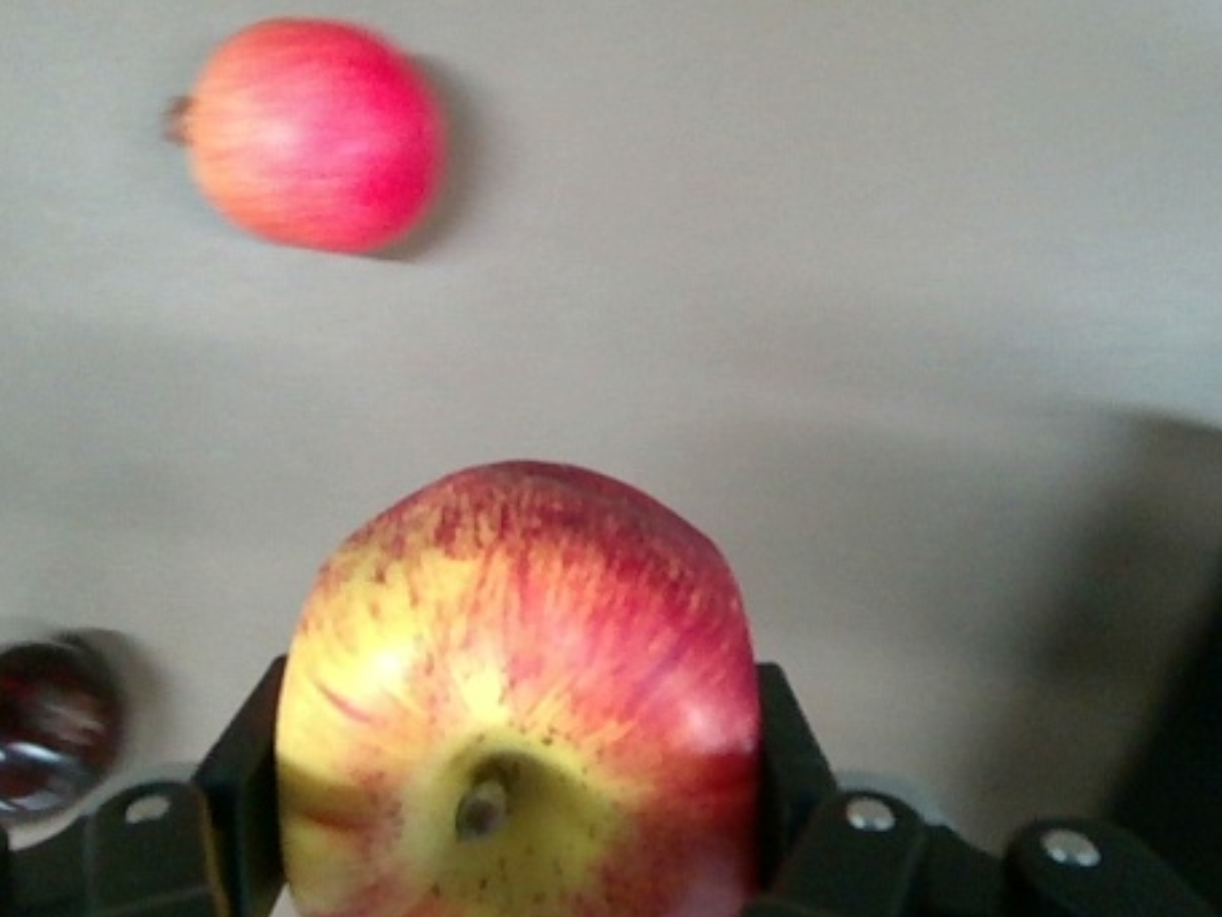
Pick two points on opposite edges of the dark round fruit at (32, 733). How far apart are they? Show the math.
True span ≈ 5.7 cm
Endpoints: (32, 642), (32, 819)
Apparent span = 819 - 642 = 177 px
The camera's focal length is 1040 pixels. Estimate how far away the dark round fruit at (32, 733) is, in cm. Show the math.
Depth = focal length · true span / apparent span = 1040 · 5.7 / 177 = 33.5 cm
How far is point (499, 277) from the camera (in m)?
0.375
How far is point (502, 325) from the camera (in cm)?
37.6
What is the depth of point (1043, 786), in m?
0.378
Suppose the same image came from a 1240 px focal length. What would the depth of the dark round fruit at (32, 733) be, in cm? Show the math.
Depth = focal length · true span / apparent span = 1240 · 5.7 / 177 = 39.9 cm
